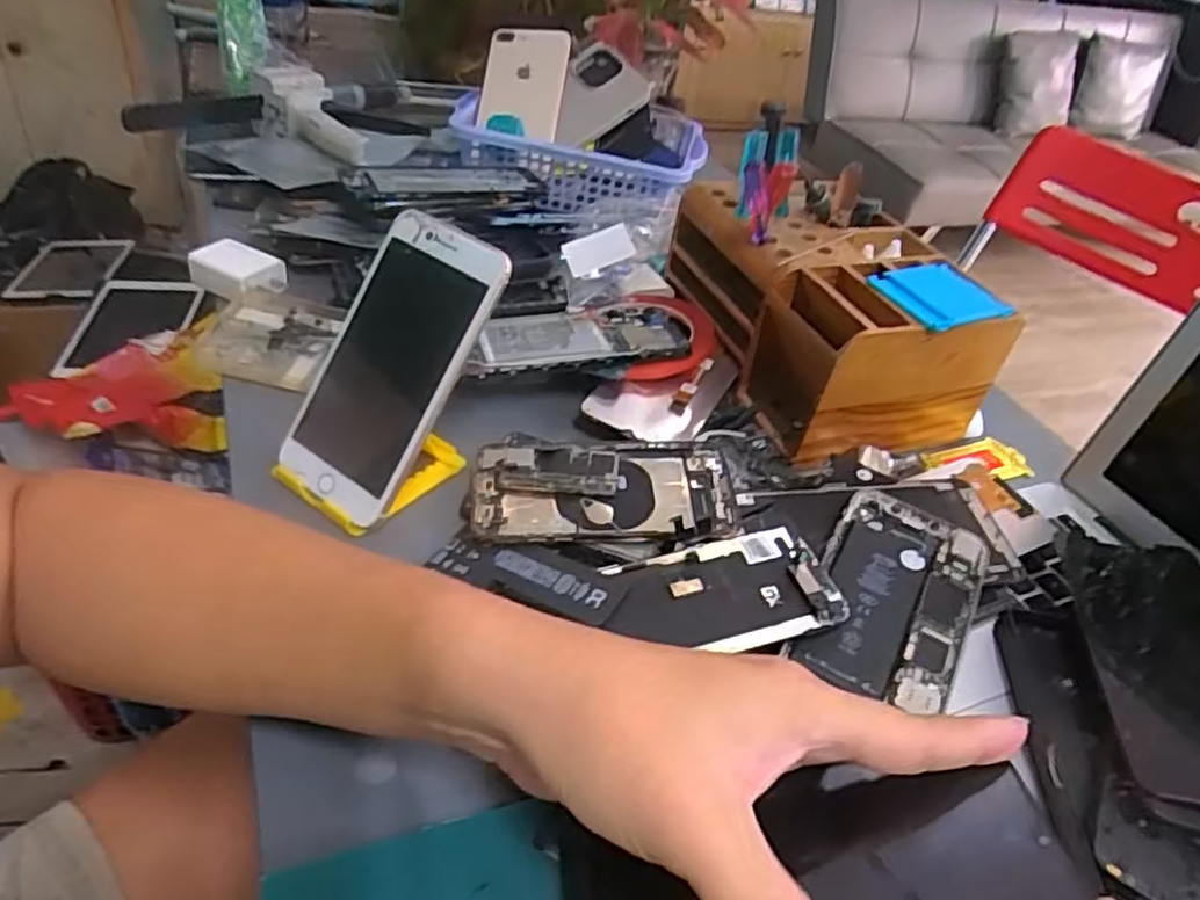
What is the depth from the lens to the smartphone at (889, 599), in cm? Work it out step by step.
Edges: (924, 511), (851, 692)
Actual size parallel to the image plane ≈ 9.7 cm
Size in the image = √((924 - 851)² + (692 - 511)²) = 195 px
Focal length ≈ 790 px
Depth = focal length × actual size / size in the image = 790 × 9.7 / 195 = 39.3 cm
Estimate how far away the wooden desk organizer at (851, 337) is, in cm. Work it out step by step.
Edges: (712, 322), (1022, 322)
Actual size parallel to the image plane ≈ 21.8 cm
Size in the image = 1022 - 712 = 310 px
Depth = focal length × actual size / size in the image = 790 × 21.8 / 310 = 55.6 cm
